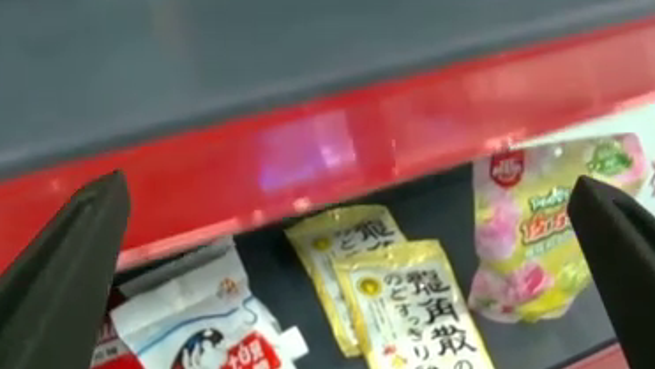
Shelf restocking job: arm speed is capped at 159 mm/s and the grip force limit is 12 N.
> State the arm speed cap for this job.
159 mm/s
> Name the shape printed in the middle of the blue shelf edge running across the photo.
The shelf edge is red, with no clear shape printed on it.
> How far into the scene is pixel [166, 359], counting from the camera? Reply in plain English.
Maybe 53 centimeters.
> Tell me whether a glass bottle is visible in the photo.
No, no bottle is visible.
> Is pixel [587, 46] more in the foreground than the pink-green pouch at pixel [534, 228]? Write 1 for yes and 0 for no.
1
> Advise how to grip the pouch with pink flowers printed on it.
Pinch it gently so the soft packaging isn't crushed.
